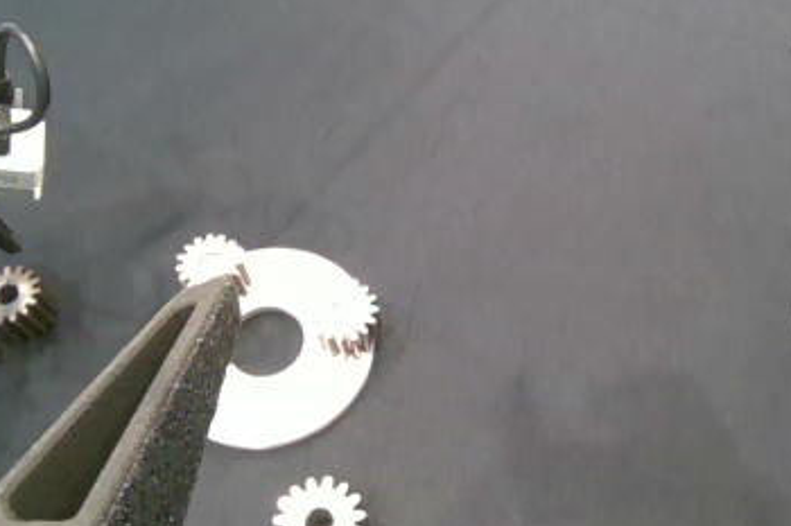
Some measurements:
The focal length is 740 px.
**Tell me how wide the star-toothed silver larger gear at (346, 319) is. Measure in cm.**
3.7

